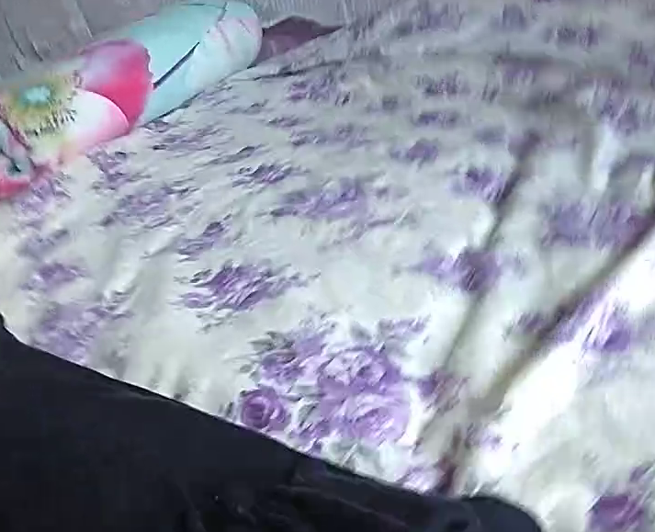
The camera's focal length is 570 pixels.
What is the depth value of the spot at column 446, row 32? (Unit: cm) About 57.6 centimetres
What is the depth value of the spot at column 374, row 197? (Unit: cm) About 33.2 centimetres
What is the depth value of the spot at column 469, row 469? (Unit: cm) About 14.8 centimetres
What is the depth value of the spot at column 516, row 447? (Unit: cm) About 15.1 centimetres
What is the depth value of the spot at column 357, row 154? (Unit: cm) About 42.0 centimetres
What is the depth value of the spot at column 626, row 166? (Unit: cm) About 32.3 centimetres
From the spot at column 272, row 368, how far is the spot at column 357, row 154? (Unit: cm) About 25.1 centimetres
